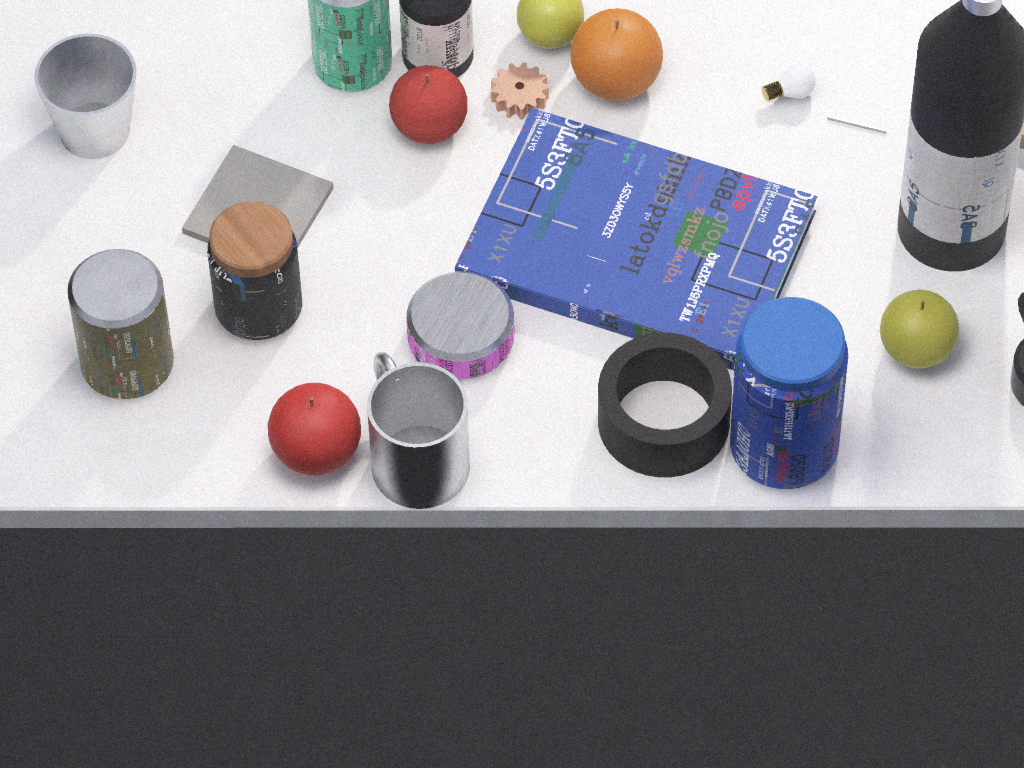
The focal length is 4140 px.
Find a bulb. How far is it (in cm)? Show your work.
Pixel: (791, 83)
Endpoints: (764, 98), (813, 73)
Span in pixels = √((813 − 764)² + (98 − 73)²) = 55 px
Real span ≈ 4.5 cm
Distance = focal length × real span ÷ span in pixels = 4140 × 4.5 ÷ 55 = 338.7 cm
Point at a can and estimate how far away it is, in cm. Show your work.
Pixel: (461, 324)
Endpoints: (407, 325), (513, 325)
Span in pixels = 513 − 407 = 106 px
Real span ≈ 8.3 cm
Distance = focal length × real span ÷ span in pixels = 4140 × 8.3 ÷ 106 = 324.2 cm
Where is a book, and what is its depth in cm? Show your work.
Pixel: (635, 234)
Endpoints: (491, 192), (783, 285)
Span in pixels = √((783 − 491)² + (285 − 192)²) = 306 px
Real span ≈ 25.0 cm
Distance = focal length × real span ÷ span in pixels = 4140 × 25.0 ÷ 306 = 338.2 cm
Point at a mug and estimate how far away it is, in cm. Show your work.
Pixel: (417, 433)
Endpoints: (415, 363), (421, 508)
Span in pixels = √((421 − 415)² + (508 − 363)²) = 145 px
Real span ≈ 11.5 cm
Distance = focal length × real span ÷ span in pixels = 4140 × 11.5 ÷ 145 = 328.3 cm
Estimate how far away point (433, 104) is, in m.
3.356
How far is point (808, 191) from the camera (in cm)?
337.1
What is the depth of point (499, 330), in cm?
325.9
